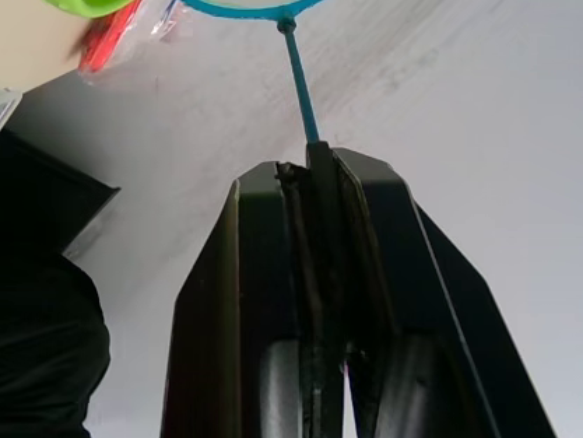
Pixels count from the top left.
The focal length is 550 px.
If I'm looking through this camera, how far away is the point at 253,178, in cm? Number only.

8.1

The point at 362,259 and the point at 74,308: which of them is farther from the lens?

point at 74,308

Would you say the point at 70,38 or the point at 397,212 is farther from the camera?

point at 70,38

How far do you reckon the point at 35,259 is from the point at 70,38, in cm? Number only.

47.8

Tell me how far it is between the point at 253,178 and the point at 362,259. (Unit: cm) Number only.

2.2

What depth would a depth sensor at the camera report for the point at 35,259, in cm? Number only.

88.9

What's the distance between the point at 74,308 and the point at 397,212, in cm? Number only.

88.3

